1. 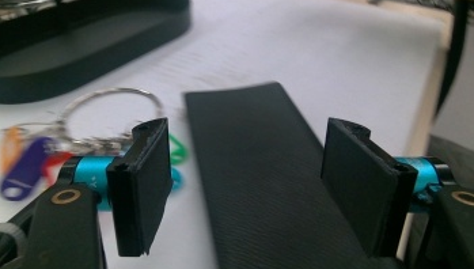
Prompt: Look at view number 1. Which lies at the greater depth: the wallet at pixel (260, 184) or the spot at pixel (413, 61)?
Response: the spot at pixel (413, 61)

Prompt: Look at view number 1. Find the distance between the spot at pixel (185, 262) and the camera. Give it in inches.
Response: 6.6 inches

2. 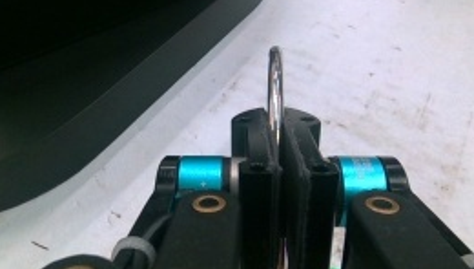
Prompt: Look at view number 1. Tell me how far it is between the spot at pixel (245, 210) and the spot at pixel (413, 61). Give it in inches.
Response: 11.8 inches

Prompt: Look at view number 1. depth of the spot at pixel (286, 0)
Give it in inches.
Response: 20.2 inches

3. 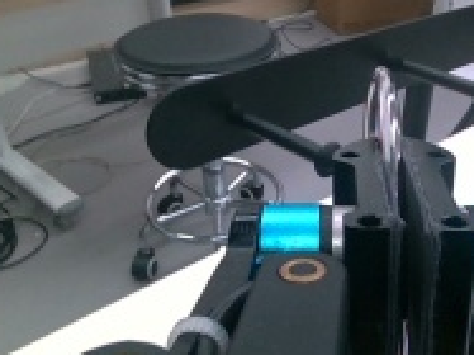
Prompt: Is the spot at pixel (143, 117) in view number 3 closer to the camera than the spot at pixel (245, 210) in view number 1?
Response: no

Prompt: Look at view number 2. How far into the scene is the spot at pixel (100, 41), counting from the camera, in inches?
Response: 9.6 inches

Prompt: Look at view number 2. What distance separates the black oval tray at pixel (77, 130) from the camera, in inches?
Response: 6.7 inches

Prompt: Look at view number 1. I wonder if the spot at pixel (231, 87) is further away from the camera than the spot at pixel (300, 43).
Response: no

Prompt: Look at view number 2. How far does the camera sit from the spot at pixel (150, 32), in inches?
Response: 9.8 inches

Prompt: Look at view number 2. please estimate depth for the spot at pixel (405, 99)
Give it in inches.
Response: 8.5 inches

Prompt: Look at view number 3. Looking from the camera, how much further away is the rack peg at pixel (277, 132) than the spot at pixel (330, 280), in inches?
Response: 2.9 inches

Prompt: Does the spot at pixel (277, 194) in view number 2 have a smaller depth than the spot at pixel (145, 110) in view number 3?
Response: yes

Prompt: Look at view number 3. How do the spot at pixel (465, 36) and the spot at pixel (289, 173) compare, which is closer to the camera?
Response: the spot at pixel (465, 36)

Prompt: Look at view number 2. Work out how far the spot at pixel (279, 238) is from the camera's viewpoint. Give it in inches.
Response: 3.5 inches

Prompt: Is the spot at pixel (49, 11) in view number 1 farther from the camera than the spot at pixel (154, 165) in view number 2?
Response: yes

